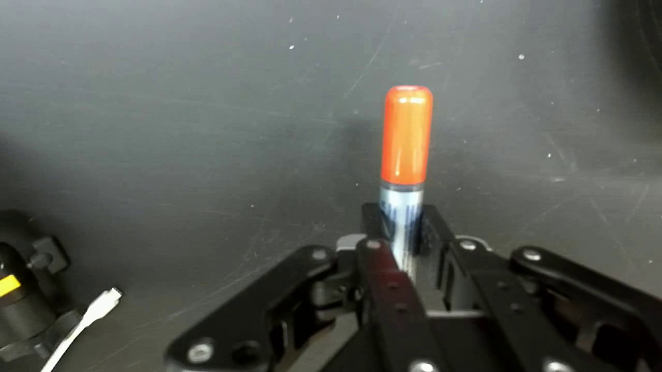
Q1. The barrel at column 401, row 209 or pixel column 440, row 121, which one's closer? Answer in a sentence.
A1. In the comparison between pixel column 440, row 121 and the barrel at column 401, row 209, the closer to the camera is the barrel at column 401, row 209.

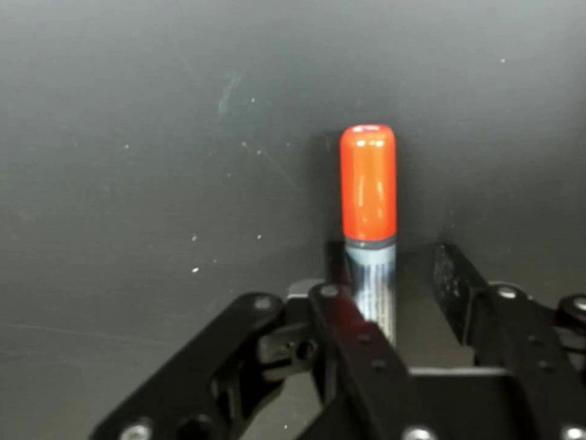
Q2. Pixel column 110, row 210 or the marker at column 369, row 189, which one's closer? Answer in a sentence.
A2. In the comparison between the marker at column 369, row 189 and pixel column 110, row 210, the closer to the camera is the marker at column 369, row 189.

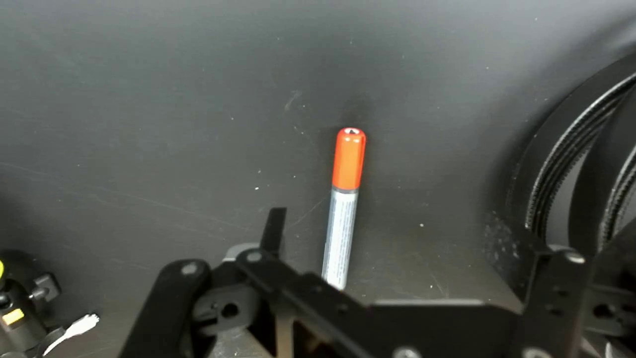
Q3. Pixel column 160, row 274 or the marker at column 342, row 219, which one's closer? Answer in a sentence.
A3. In the comparison between the marker at column 342, row 219 and pixel column 160, row 274, the closer to the camera is pixel column 160, row 274.

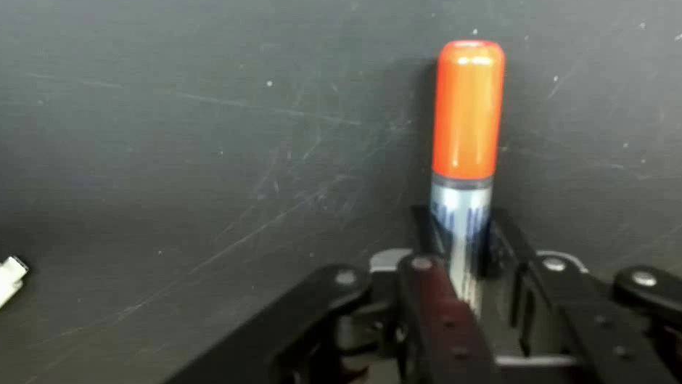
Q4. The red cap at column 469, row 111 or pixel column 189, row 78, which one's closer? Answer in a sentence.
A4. In the comparison between pixel column 189, row 78 and the red cap at column 469, row 111, the closer to the camera is the red cap at column 469, row 111.

